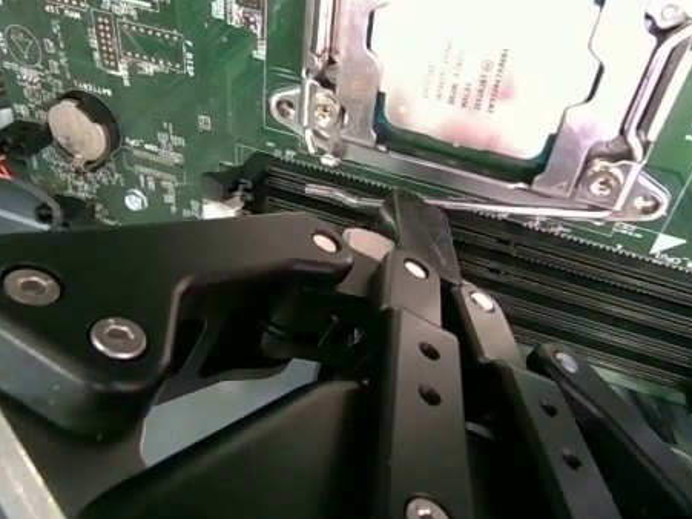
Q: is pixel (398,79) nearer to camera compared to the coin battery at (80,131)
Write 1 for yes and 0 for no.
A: 1
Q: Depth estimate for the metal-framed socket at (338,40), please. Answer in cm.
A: It's about 14.2 centimeters away.
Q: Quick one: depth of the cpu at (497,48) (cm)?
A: Maybe 12.9 centimeters.
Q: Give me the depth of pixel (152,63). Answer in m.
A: Roughly 0.171 meters.
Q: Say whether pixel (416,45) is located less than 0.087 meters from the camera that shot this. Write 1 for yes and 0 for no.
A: 0
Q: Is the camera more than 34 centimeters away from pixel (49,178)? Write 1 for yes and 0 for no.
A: 0
